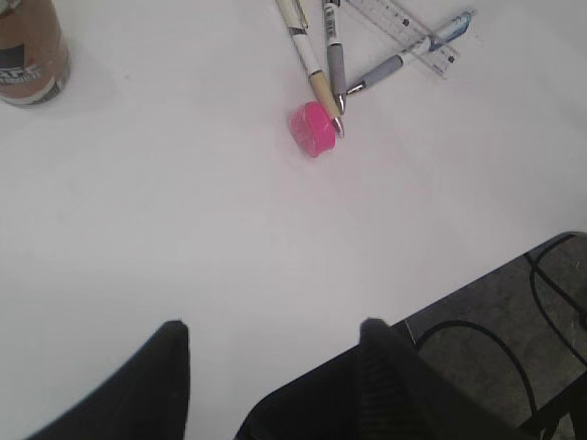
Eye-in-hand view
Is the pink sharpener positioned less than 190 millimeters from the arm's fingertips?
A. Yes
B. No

B

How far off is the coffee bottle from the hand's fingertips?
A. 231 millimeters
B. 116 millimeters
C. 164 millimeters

A

